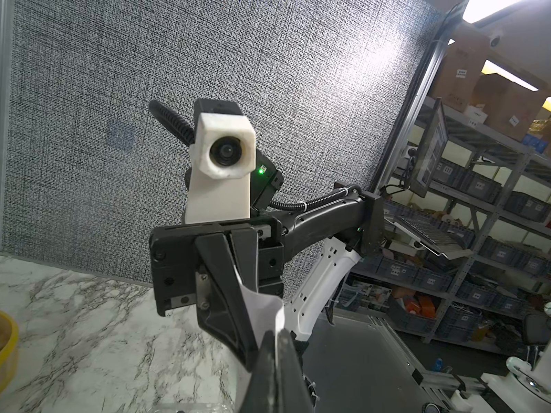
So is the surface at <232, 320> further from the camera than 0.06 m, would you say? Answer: Yep
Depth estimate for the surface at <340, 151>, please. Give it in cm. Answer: 70
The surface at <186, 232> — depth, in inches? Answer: 6
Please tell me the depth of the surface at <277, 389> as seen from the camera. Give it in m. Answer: 0.06
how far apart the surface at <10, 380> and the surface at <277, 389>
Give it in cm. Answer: 53
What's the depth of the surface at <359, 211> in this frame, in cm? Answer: 40
